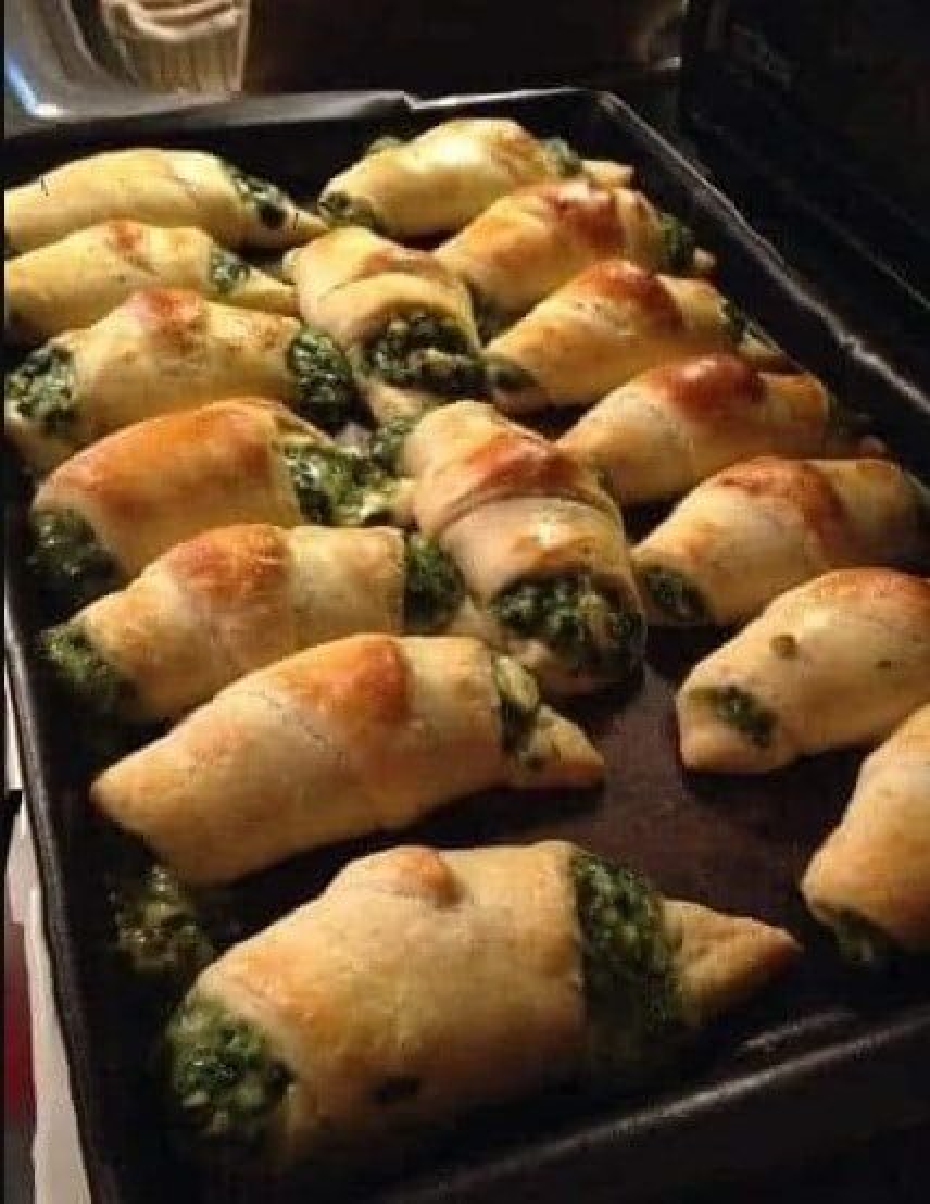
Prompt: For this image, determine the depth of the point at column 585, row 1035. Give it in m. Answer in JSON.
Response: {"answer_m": 0.492}

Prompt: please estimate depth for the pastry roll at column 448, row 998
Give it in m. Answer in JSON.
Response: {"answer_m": 0.484}

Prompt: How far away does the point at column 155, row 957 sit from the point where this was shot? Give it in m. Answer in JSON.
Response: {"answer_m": 0.506}

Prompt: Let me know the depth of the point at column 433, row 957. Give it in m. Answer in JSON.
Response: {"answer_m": 0.487}

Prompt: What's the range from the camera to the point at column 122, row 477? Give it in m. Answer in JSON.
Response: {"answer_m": 0.605}

